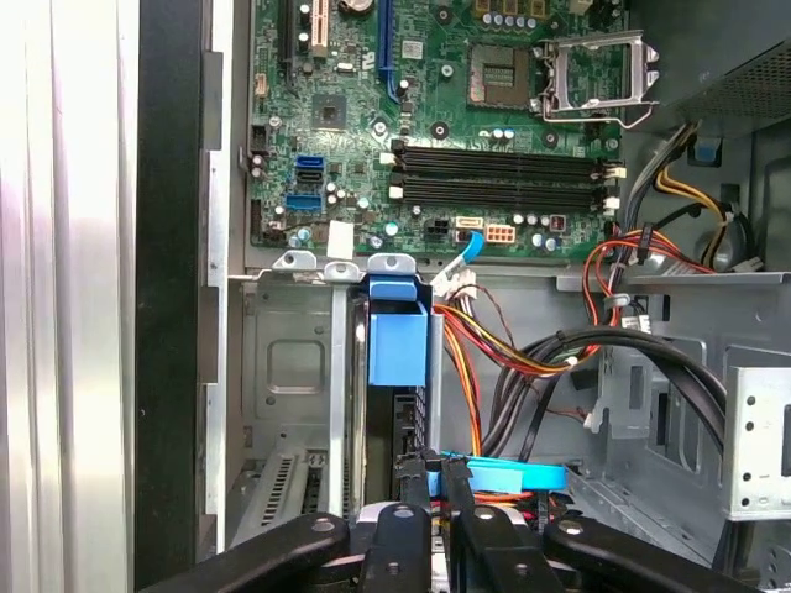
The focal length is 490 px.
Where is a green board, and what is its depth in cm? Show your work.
Pixel: (427, 46)
Endpoints: (258, 128), (618, 128)
Size in the image = 618 - 258 = 360 px
Actual size ~ 23.6 cm
Distance = focal length * actual size / size in the image = 490 * 23.6 / 360 = 32.1 cm
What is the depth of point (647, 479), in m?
0.295
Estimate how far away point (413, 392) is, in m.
0.184
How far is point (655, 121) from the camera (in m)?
0.322
